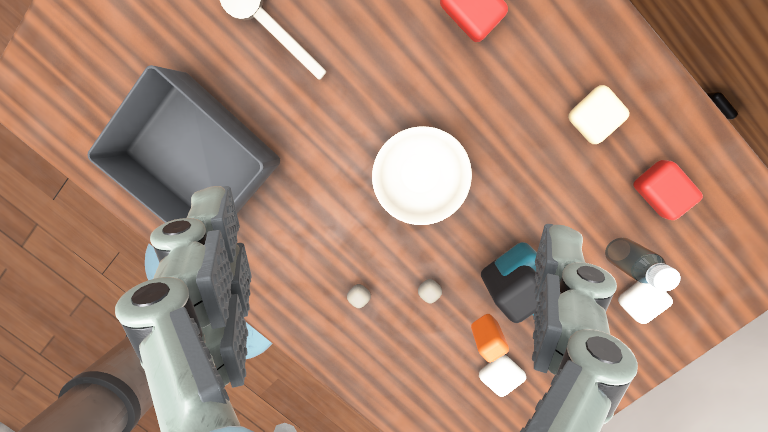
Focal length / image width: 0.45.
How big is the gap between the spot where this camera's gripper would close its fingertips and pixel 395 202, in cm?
28.3

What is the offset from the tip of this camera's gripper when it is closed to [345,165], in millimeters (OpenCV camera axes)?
(-48, -70, 291)

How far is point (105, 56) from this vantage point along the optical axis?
0.418 metres

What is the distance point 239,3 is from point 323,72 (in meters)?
0.110

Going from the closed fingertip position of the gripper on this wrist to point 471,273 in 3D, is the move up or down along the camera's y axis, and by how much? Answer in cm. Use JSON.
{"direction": "down", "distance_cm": 6.5}

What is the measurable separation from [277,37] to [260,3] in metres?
0.037

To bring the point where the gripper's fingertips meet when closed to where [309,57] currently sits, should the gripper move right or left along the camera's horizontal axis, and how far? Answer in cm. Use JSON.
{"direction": "left", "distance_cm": 8.4}

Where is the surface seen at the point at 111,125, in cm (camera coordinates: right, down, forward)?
(-28.8, -9.5, 38.1)

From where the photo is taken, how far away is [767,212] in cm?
42.6

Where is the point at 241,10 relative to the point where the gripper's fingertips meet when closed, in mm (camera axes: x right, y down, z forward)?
(-154, -228, 239)

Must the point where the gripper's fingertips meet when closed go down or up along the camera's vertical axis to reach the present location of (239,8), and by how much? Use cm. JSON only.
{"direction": "up", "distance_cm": 23.0}

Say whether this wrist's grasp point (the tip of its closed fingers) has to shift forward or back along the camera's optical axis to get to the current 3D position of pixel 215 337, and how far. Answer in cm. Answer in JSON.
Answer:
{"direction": "back", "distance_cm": 3.9}

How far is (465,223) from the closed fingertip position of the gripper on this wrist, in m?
0.318

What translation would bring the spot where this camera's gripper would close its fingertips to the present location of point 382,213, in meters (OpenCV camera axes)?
(-0.004, -0.012, 0.304)

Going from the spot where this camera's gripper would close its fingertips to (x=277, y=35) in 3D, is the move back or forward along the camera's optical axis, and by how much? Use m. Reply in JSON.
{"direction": "forward", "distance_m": 0.248}

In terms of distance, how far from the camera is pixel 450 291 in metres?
0.473

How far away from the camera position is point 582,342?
3.49 inches

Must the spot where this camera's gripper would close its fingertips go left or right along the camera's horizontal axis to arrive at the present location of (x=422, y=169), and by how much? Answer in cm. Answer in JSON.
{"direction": "right", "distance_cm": 4.4}

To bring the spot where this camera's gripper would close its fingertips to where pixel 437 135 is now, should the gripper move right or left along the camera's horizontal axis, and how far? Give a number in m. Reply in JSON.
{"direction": "right", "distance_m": 0.057}
